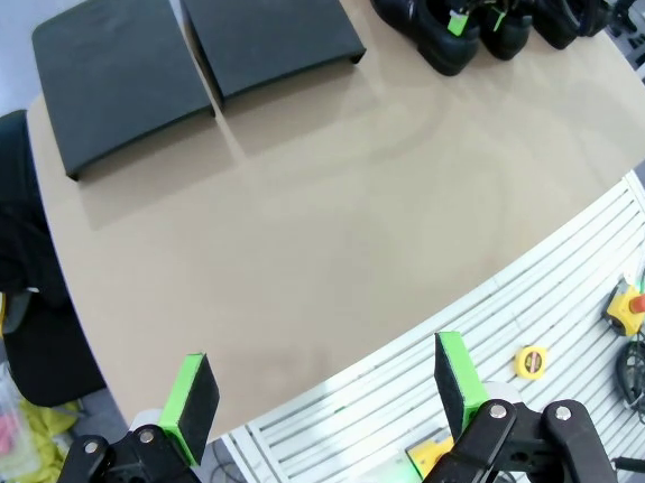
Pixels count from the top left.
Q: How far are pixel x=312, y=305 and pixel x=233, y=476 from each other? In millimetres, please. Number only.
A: 906
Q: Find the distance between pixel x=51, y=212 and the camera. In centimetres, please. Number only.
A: 49.2
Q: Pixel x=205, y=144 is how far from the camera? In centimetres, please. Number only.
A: 54.2
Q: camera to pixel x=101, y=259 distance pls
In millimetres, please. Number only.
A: 487
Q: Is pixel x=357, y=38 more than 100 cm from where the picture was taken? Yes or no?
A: No
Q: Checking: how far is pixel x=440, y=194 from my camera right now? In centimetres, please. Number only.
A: 56.1
